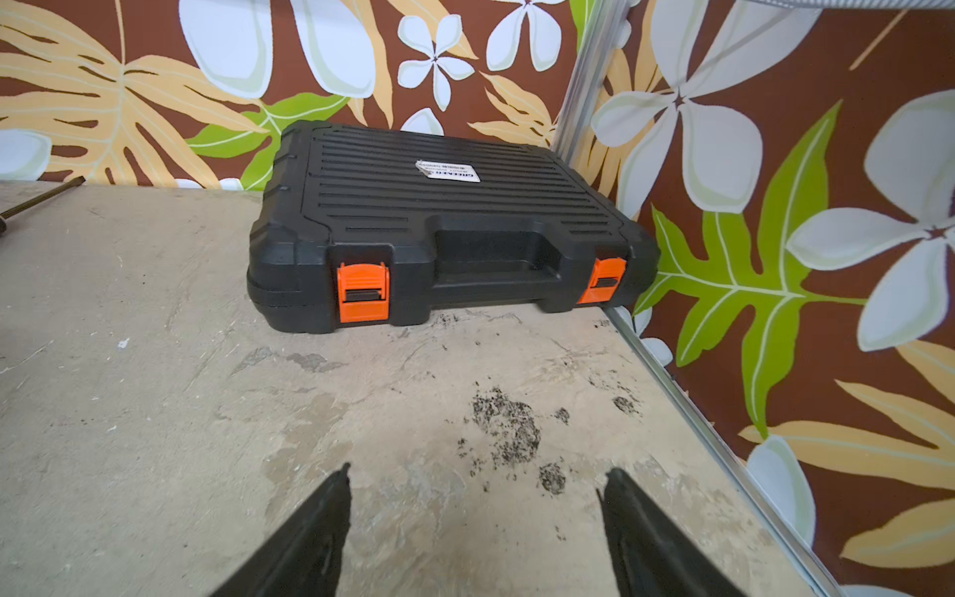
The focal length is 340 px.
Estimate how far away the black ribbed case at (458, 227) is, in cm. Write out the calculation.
Actual size ≈ 35.1 cm
Opposite edges: (251, 227), (641, 227)
Apparent size = 641 − 251 = 390 px
Depth = focal length × actual size / apparent size = 340 × 35.1 / 390 = 30.6 cm
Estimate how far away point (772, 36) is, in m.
0.278
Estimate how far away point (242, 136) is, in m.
0.405
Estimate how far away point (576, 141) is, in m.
0.516
